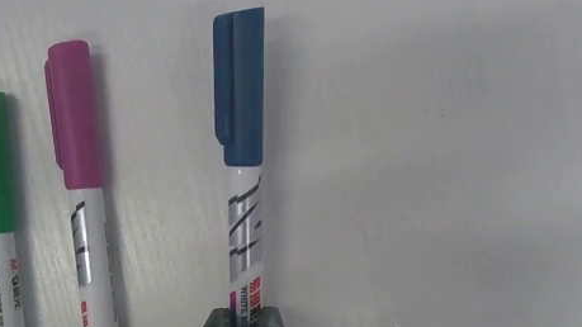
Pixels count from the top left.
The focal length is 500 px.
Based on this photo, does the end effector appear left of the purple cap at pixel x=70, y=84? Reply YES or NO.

NO.

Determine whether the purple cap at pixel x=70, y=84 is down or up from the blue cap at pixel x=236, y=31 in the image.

Down.

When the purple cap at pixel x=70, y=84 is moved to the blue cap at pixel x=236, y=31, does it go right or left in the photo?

Right.

